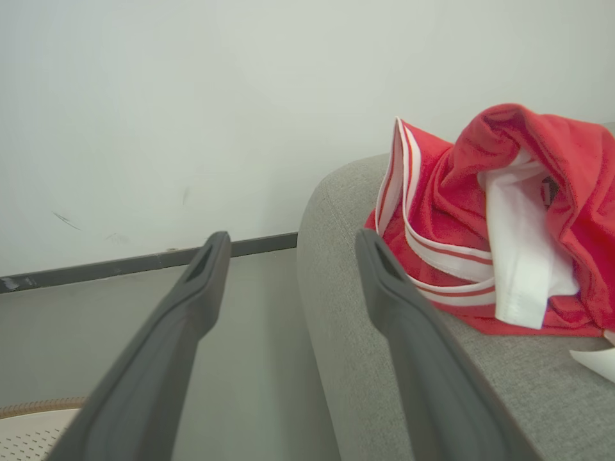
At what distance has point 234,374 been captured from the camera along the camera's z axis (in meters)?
0.586

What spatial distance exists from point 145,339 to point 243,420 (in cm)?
54.9

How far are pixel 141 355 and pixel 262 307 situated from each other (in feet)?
2.219

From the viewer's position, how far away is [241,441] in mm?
490

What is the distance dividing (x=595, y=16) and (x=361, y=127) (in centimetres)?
48.0

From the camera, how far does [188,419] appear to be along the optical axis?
514 millimetres

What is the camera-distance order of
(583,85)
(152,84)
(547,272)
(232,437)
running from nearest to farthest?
(547,272) < (232,437) < (152,84) < (583,85)

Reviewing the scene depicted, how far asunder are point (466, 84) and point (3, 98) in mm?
900

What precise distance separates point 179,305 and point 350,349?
237 mm

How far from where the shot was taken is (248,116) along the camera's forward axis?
65.1cm

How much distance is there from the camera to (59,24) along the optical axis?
49.7 centimetres

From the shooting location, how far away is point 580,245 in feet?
0.588

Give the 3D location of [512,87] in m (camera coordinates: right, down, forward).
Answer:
(0.427, -0.299, 0.718)

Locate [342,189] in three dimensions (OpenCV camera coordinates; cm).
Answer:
(4.1, -4.9, 39.6)

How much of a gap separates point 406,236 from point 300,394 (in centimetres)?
44.5

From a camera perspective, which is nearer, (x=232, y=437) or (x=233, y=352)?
(x=232, y=437)

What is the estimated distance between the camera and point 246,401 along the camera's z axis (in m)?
0.545

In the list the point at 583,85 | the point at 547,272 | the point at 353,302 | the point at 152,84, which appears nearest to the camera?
the point at 547,272

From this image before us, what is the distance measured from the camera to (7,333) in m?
0.643

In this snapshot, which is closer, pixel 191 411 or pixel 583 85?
pixel 191 411

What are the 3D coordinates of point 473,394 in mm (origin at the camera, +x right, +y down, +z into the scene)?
(32, 32, 61)

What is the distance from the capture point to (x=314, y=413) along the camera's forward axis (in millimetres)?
531
